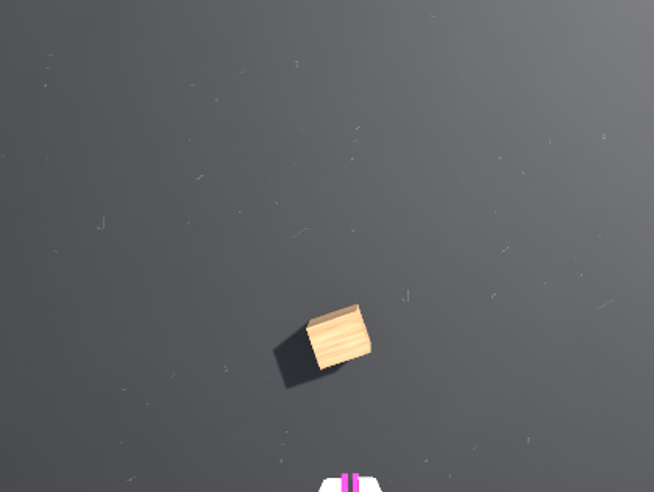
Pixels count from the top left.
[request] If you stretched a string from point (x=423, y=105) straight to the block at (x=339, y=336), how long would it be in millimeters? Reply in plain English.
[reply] It comes to 168mm.
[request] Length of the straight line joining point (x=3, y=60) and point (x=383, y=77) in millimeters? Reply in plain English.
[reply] About 264mm.
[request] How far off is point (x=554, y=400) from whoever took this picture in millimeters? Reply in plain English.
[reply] About 408mm.
